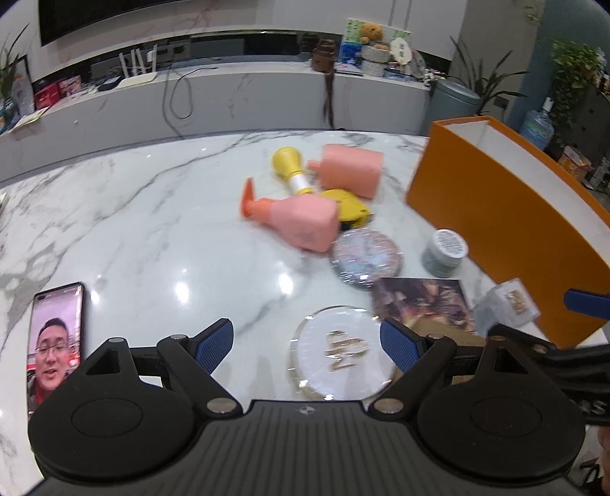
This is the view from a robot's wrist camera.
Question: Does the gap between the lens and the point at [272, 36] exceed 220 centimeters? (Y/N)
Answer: N.

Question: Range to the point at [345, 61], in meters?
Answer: 1.295 meters.

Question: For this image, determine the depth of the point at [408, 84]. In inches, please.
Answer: 49.3 inches.

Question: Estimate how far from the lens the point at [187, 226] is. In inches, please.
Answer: 11.4 inches.

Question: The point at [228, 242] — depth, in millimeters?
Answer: 280 millimeters.

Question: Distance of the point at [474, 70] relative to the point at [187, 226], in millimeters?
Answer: 1917 millimeters.

